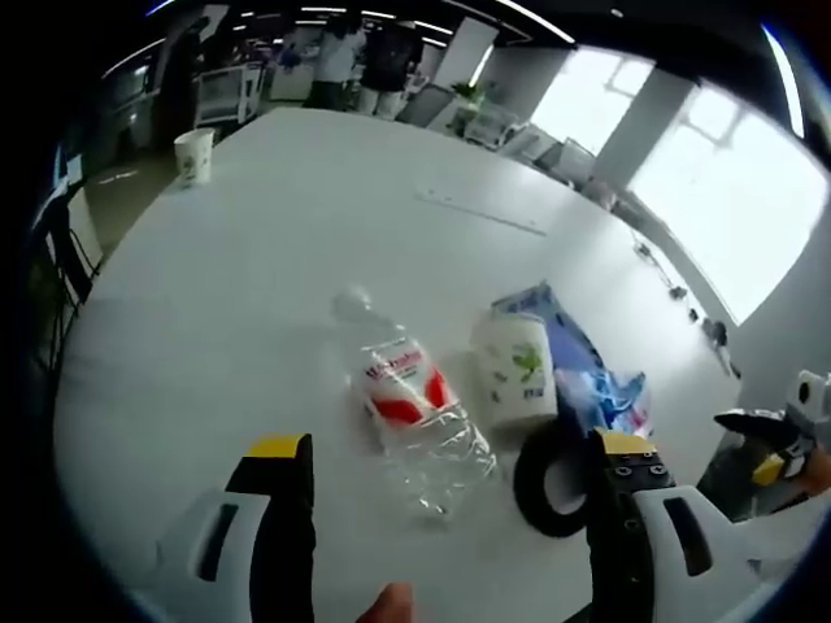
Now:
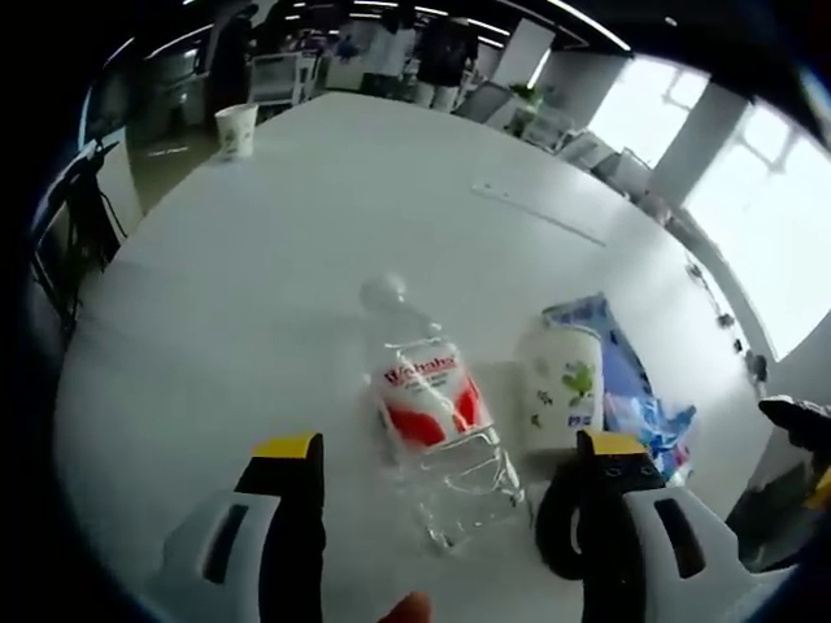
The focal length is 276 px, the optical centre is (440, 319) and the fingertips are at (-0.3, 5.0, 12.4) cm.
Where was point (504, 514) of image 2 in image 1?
[483, 481]
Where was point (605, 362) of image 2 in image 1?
[552, 342]
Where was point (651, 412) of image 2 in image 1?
[603, 382]
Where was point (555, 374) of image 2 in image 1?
[505, 355]
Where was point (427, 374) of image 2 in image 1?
[401, 367]
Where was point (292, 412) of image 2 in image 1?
[280, 415]
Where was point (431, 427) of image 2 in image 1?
[409, 410]
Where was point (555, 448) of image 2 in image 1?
[515, 418]
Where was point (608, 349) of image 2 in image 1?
[554, 331]
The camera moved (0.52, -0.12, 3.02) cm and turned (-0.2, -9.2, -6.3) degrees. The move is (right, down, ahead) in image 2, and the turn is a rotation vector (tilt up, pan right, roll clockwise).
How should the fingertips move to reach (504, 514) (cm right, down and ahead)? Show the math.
Same point in image 1: (483, 481)
Lens distortion: too large to triangulate
Depth ≈ 14.8 cm
Right of the camera ≈ 4.3 cm
Down from the camera ≈ 13.1 cm
From the fingertips = (right, down, depth) - fingertips = (4.3, 13.1, 14.8) - (-0.3, 5.0, 12.4) = (4.6, 8.1, 2.4) cm
Would the fingertips close on that exact spot? no
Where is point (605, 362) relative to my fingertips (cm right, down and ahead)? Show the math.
Same point in image 1: (552, 342)
Lens distortion: too large to triangulate
Depth ≈ 24.9 cm
Right of the camera ≈ 17.2 cm
Down from the camera ≈ 4.5 cm
From the fingertips = (right, down, depth) - fingertips = (17.2, 4.5, 24.9) - (-0.3, 5.0, 12.4) = (17.5, -0.5, 12.5) cm
Would the fingertips close on that exact spot? no
